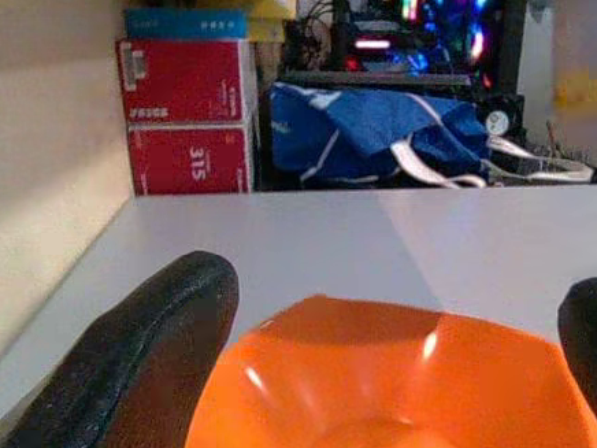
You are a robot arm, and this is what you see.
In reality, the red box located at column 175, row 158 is 8.9 centimeters wide.
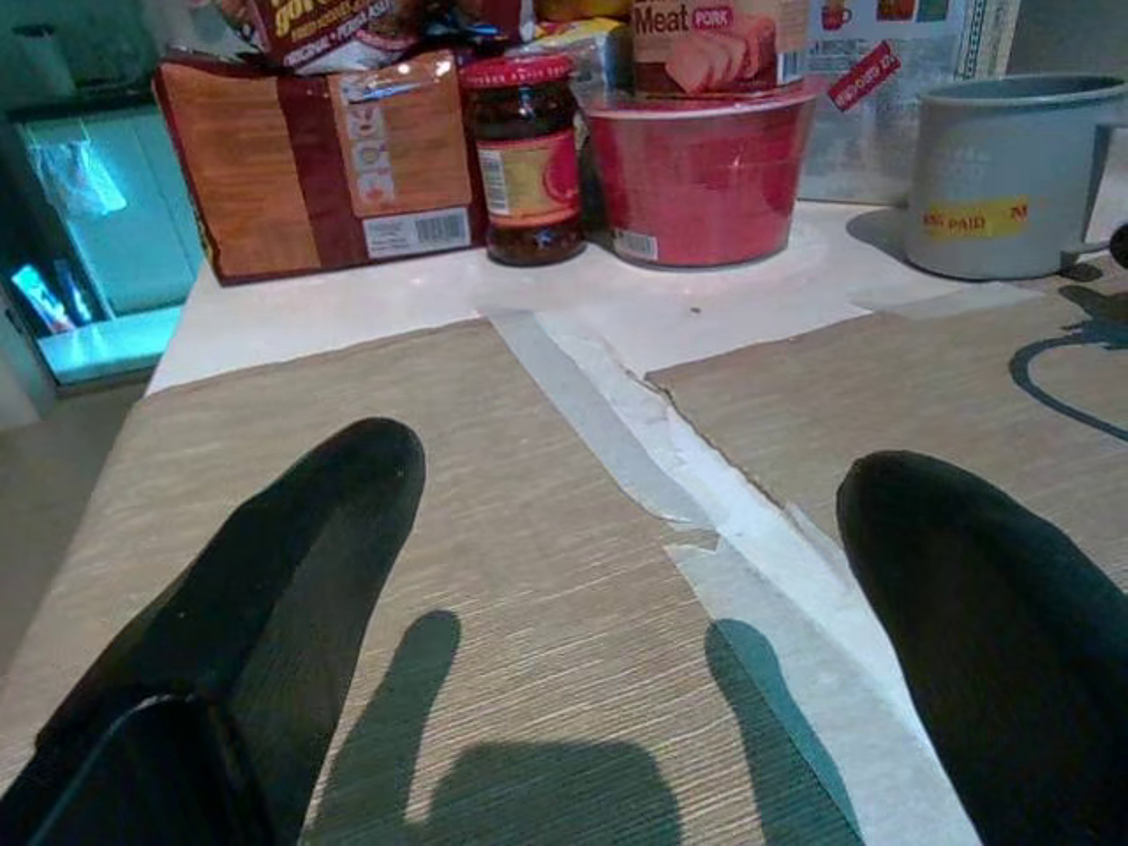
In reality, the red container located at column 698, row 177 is 10.1 centimeters wide.
